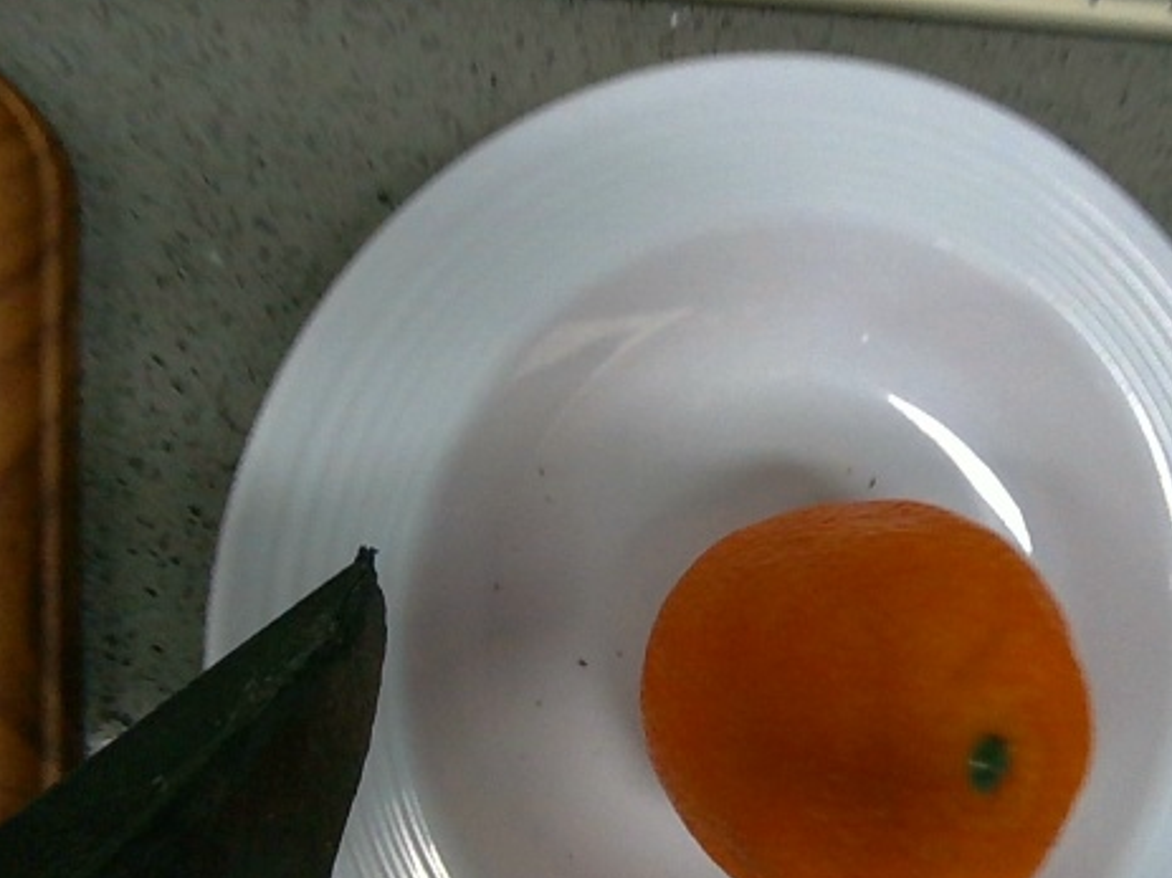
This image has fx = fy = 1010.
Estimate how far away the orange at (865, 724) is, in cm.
15.0
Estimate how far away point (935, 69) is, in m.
0.244
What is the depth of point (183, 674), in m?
0.178
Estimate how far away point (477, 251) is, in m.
0.175
